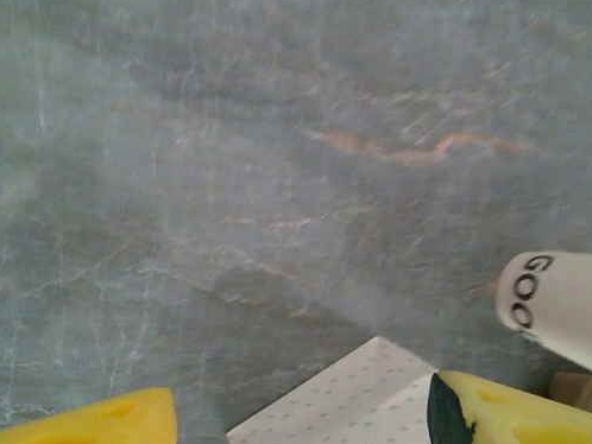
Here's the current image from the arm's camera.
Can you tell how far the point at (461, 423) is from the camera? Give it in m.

about 0.075 m

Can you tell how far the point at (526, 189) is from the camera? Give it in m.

about 0.345 m

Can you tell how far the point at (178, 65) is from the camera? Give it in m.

about 0.228 m

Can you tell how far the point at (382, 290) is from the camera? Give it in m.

about 0.297 m

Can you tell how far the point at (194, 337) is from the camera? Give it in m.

about 0.246 m

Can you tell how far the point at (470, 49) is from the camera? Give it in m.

about 0.308 m

